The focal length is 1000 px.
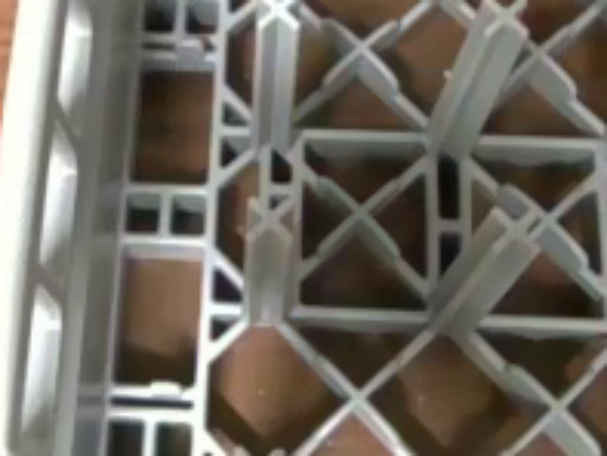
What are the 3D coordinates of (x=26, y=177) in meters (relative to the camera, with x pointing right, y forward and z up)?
(-0.059, 0.207, 0.011)

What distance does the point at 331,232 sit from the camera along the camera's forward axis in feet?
0.955

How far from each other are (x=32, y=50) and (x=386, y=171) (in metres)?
0.125

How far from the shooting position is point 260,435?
0.951 ft

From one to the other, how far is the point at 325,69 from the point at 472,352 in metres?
0.098

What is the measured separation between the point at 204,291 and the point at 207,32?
8.7 centimetres

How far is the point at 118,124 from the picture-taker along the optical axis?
288 millimetres

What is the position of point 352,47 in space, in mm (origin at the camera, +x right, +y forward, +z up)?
(14, 306, 55)

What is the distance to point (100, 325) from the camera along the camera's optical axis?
0.889ft

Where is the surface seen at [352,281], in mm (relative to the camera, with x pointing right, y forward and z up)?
(13, 297, -16)

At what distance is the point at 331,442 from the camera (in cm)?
28.9

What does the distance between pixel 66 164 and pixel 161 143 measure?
7.4cm

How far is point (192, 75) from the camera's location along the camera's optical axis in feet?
1.047

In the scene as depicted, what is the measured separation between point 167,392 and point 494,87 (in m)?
0.119

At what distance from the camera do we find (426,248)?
0.979ft

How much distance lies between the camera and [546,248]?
29.7 centimetres

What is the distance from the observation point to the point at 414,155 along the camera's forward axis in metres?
0.307

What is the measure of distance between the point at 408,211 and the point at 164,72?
0.089m
